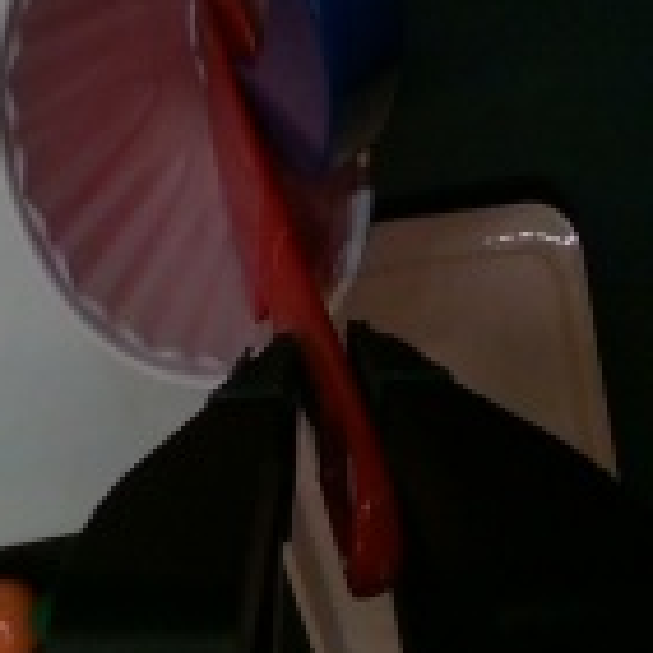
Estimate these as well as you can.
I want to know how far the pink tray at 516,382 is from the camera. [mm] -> approx. 303 millimeters
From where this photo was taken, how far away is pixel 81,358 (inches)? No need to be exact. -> approx. 14 inches
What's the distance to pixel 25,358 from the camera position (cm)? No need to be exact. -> approx. 36 centimeters
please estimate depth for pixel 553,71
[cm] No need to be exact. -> approx. 26 centimeters
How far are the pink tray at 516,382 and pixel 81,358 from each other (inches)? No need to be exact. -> approx. 8 inches
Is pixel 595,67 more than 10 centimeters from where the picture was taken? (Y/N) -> Y
